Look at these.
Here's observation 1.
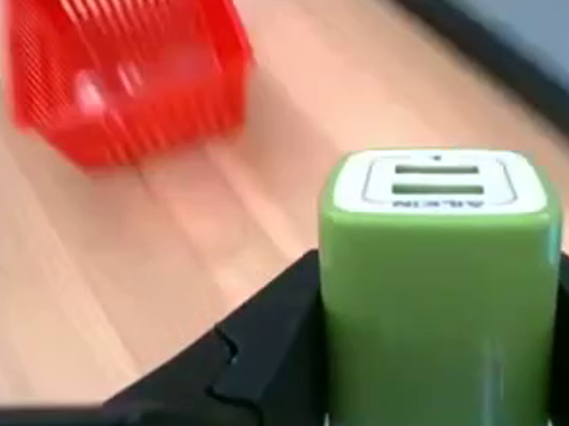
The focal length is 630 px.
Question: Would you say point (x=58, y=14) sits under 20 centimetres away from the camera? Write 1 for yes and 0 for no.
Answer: 0

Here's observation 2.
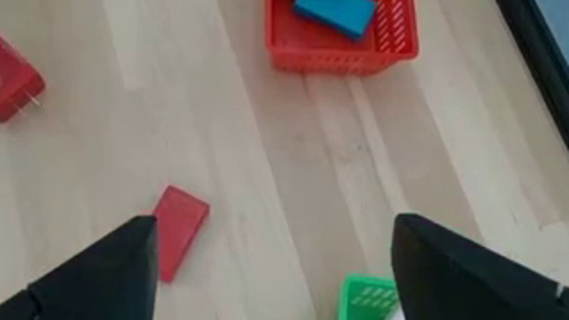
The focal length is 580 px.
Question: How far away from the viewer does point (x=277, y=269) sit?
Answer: 43.0 centimetres

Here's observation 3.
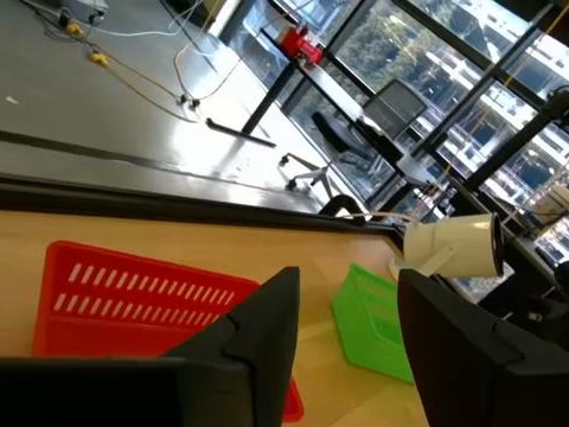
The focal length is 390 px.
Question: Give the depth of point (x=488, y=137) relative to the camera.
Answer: 326.3 centimetres

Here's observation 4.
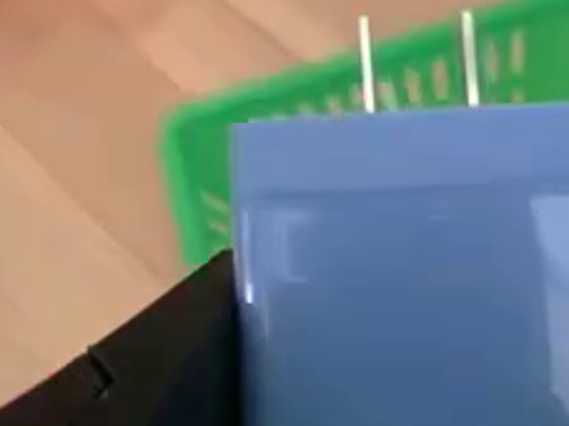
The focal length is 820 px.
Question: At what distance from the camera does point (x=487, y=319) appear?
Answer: 8.2 centimetres

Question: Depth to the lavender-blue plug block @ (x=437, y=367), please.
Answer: 8.3 centimetres

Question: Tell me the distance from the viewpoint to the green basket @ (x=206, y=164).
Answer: 19.7 centimetres

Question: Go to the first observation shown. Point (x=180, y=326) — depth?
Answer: 30.0 centimetres

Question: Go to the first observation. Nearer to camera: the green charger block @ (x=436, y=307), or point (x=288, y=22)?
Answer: the green charger block @ (x=436, y=307)

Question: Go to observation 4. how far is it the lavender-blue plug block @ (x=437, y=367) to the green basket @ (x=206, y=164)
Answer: 12.2 centimetres

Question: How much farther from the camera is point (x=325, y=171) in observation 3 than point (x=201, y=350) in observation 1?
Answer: 317.7 centimetres

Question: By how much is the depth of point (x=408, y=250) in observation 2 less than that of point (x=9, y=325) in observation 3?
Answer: 13.7 centimetres

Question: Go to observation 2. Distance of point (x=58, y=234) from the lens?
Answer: 41.0 centimetres

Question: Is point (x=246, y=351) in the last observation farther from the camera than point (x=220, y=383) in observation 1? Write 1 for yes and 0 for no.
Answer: 1

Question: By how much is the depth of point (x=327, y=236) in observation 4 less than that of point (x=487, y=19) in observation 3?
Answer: 312.6 centimetres

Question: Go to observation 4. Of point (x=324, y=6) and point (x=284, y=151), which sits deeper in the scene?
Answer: point (x=324, y=6)

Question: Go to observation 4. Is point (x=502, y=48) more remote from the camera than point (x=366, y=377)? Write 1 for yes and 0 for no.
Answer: 1

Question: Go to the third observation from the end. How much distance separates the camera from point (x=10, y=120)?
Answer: 42.9 centimetres

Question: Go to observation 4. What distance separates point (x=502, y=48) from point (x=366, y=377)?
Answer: 13.4 centimetres

